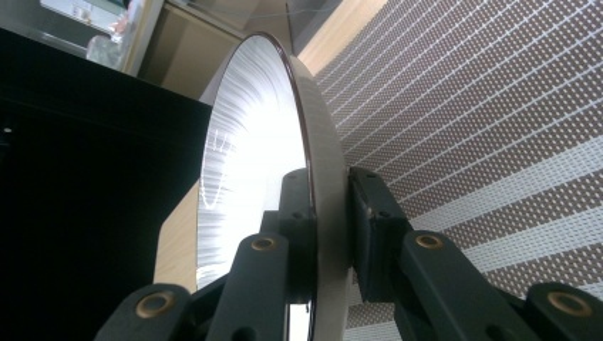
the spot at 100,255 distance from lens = 1.25 m
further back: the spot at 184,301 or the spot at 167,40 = The spot at 167,40
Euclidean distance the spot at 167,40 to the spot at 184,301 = 1.64 m
